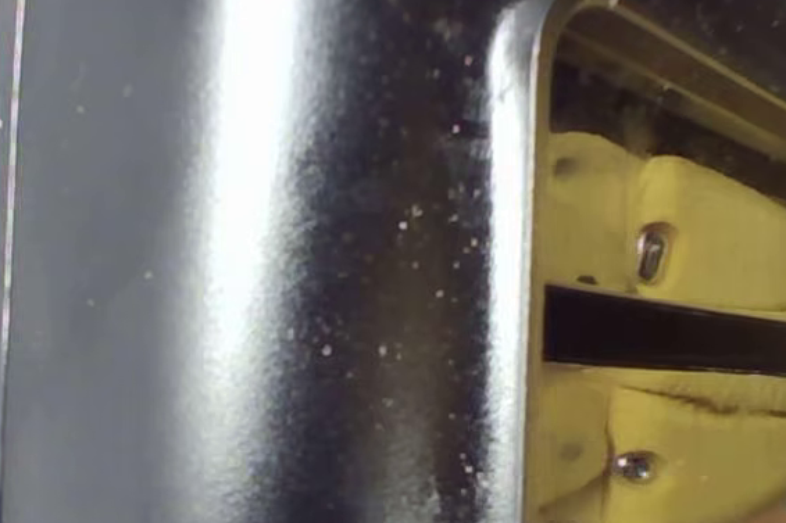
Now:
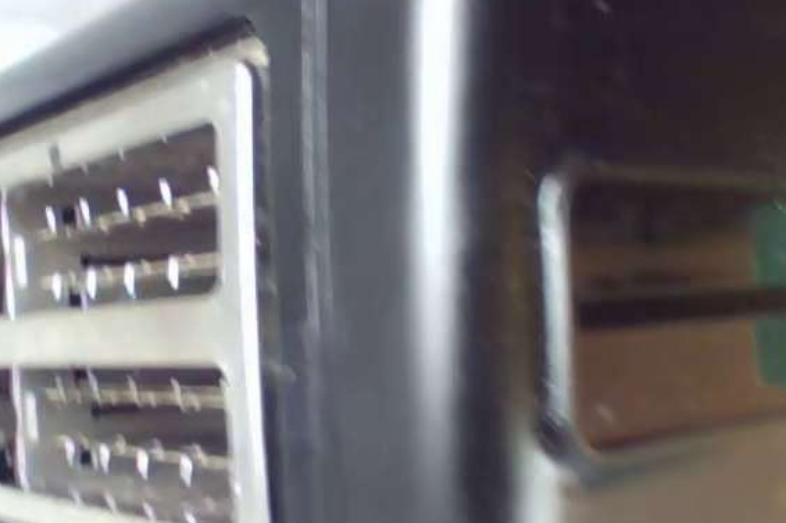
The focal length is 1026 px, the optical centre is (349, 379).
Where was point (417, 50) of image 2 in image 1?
out of view
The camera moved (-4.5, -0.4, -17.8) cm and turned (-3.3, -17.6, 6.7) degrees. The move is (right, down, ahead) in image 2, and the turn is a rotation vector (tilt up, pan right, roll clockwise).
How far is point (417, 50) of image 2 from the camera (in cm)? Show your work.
Match in image 1: out of view, so can't triangulate
Depth by eye ≈ 21.0 cm
